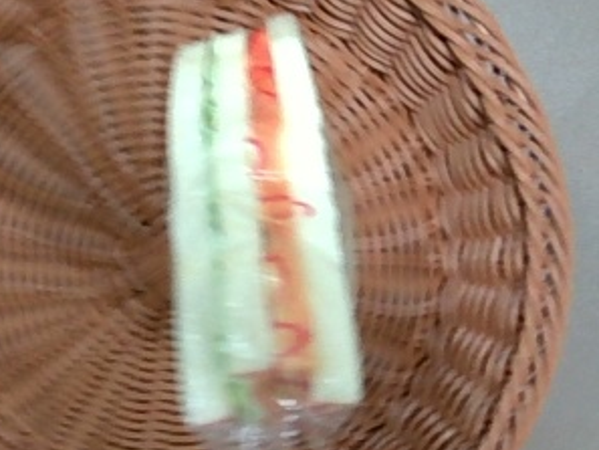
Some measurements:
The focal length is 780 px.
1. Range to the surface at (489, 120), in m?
0.270 m.
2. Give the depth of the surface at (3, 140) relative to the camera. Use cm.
Approximately 31.3 cm.
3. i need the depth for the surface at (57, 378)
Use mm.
Around 327 mm.
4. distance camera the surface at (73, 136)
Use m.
0.313 m, roughly.
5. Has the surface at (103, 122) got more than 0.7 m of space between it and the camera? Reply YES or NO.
NO
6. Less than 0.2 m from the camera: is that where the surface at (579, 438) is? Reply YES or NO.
NO
